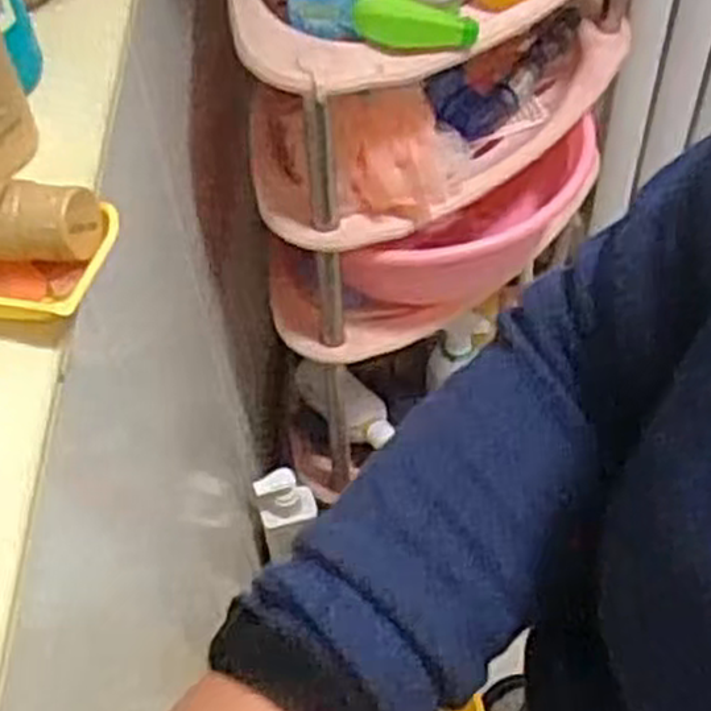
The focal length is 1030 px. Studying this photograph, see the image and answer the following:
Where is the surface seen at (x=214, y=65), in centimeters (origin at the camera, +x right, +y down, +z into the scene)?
(-12.8, -26.4, 96.3)

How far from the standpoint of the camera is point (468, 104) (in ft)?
3.42

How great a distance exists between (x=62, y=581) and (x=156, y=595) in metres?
0.12

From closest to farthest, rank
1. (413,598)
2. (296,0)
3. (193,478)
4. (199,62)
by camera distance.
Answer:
(413,598) < (296,0) < (199,62) < (193,478)

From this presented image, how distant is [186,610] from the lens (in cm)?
126.2

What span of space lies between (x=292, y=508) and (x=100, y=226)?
2.707 feet

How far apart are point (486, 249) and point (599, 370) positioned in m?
0.69

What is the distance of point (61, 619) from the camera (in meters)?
1.19

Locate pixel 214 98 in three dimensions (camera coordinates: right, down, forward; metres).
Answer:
(-0.131, -0.239, 0.982)

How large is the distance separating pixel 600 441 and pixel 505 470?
1.31 inches

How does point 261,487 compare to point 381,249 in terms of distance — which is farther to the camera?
point 261,487

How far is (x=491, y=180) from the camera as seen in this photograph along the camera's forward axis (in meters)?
1.01

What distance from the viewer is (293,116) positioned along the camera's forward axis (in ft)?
3.37

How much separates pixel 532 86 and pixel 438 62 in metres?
0.27

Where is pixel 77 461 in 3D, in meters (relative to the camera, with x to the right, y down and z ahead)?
(-0.309, 0.118, 1.155)

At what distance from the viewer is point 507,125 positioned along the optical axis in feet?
3.41

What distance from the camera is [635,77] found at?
1168 millimetres

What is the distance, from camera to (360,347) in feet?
3.69

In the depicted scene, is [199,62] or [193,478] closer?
[199,62]

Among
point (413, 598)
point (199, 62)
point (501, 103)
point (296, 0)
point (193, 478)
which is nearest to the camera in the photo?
point (413, 598)

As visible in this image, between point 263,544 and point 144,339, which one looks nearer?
point 144,339

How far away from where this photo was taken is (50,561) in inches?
46.24

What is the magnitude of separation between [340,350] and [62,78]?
480 millimetres
